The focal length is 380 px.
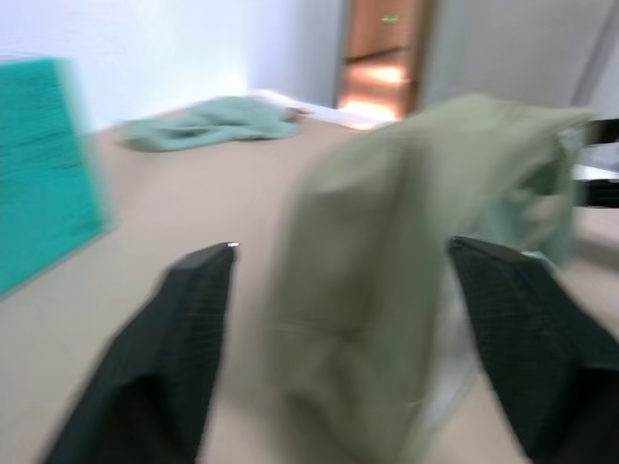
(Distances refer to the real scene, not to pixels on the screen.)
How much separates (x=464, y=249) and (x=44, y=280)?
0.323 m

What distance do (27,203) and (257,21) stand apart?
71.1 cm

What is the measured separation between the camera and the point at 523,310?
0.069 m

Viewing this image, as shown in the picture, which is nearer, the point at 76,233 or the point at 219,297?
the point at 219,297

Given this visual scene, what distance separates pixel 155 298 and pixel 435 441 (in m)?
0.177

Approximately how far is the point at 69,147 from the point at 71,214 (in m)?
0.057

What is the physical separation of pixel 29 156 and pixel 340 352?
10.81 inches

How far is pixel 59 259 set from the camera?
322 mm

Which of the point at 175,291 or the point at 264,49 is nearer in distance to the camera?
the point at 175,291

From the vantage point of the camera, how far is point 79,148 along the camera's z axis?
31.9 centimetres

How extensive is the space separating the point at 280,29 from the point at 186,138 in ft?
1.666

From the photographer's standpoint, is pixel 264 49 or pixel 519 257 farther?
pixel 264 49

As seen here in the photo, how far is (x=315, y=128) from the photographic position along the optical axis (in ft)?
2.273

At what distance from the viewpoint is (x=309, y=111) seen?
78.2 centimetres

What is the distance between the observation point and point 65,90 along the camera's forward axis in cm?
29.8

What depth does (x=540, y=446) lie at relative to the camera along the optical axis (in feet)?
0.223

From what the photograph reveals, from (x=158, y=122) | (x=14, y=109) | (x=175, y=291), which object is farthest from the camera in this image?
(x=158, y=122)

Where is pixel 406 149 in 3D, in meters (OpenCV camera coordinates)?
(0.037, -0.032, 0.144)

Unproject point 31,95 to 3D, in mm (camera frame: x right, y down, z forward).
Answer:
(-205, -102, 276)

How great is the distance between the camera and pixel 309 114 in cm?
76.2

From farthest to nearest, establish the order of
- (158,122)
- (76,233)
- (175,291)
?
(158,122) → (76,233) → (175,291)

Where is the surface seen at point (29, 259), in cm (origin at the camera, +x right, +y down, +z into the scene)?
(-22.2, 2.1, 29.8)

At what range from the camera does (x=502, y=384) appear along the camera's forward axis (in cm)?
7.7
